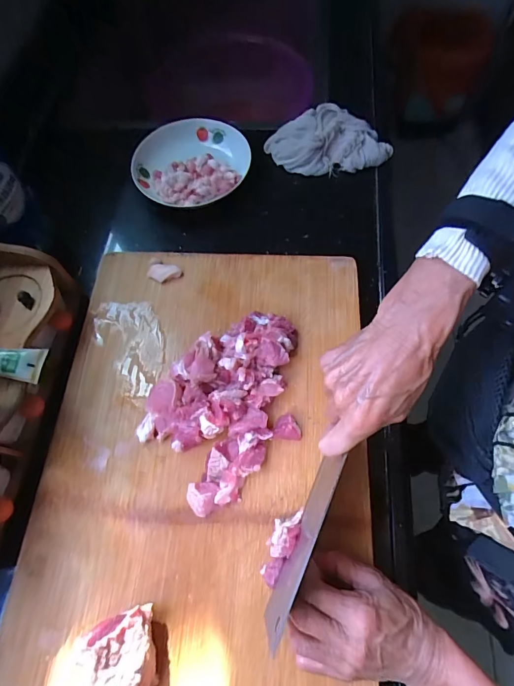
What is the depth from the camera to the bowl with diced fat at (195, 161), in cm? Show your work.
Opposite edges: (131, 162), (251, 162)
Actual size across the view ≈ 17.5 cm
Size in the image = 251 - 131 = 120 px
Focal length ≈ 390 px
Depth = focal length * actual size / size in the image = 390 * 17.5 / 120 = 56.9 cm
